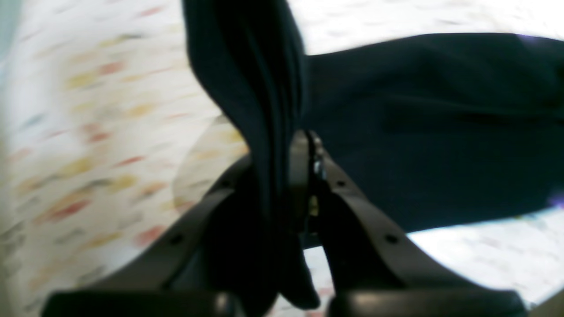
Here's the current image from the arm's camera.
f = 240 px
Of the two, point (x=78, y=256) and point (x=548, y=101), the one nearest the camera is point (x=78, y=256).
From the viewpoint of this photo, point (x=203, y=149) is 20 centimetres away.
Seen from the camera, point (x=514, y=184) lies at a depth of 21 centimetres.
